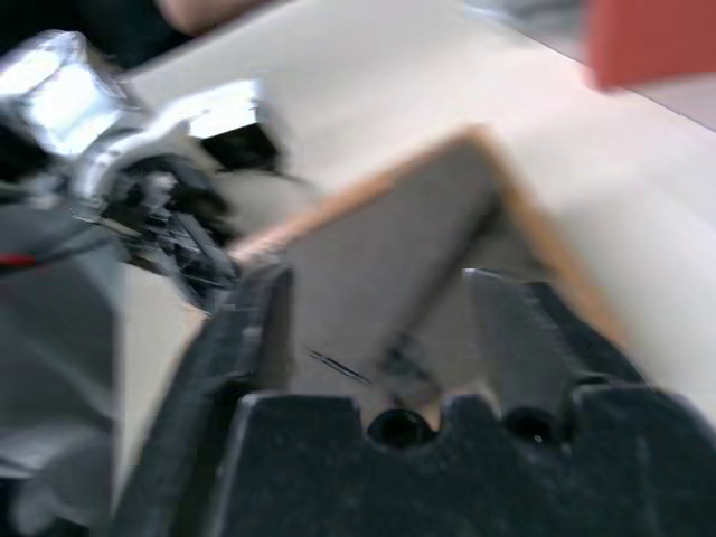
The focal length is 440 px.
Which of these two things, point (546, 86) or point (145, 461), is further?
point (546, 86)

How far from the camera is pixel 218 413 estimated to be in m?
0.069

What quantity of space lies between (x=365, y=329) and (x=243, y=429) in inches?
6.05

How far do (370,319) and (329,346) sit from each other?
0.023 m

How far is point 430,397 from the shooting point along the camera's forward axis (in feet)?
0.689

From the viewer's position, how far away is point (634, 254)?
243 mm

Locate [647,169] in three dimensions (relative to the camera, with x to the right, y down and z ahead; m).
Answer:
(0.189, -0.063, 0.279)

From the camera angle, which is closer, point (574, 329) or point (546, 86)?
point (574, 329)

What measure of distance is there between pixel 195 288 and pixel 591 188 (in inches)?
9.74

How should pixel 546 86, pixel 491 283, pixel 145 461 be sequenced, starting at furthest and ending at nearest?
pixel 546 86
pixel 491 283
pixel 145 461

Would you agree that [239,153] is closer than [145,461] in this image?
No

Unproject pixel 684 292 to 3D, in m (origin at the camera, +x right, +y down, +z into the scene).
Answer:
(0.169, 0.012, 0.222)

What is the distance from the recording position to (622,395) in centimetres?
6.3

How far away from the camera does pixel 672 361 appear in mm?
202

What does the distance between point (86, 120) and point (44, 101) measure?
28 millimetres

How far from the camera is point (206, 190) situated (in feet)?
0.744

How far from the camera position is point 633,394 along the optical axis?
0.063 meters

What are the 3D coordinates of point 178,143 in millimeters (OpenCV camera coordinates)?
(-90, -65, 229)

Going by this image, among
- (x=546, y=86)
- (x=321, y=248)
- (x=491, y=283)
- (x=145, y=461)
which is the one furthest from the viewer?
(x=546, y=86)

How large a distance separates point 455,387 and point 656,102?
0.242 m

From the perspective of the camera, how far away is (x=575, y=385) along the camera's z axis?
0.069 meters

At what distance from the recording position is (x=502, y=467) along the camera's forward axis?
0.181ft

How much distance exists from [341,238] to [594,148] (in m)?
0.208
